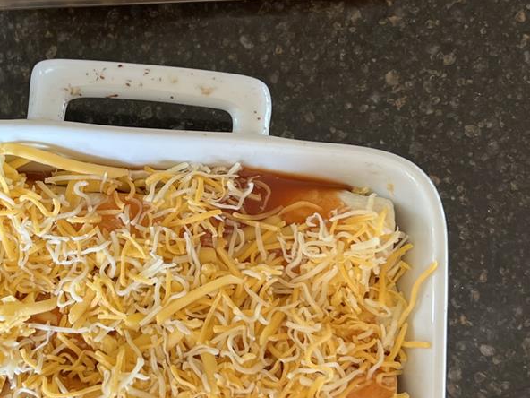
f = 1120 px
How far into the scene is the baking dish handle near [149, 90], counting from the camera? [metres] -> Approx. 0.413 metres
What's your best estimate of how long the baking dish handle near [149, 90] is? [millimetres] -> Approx. 89 millimetres
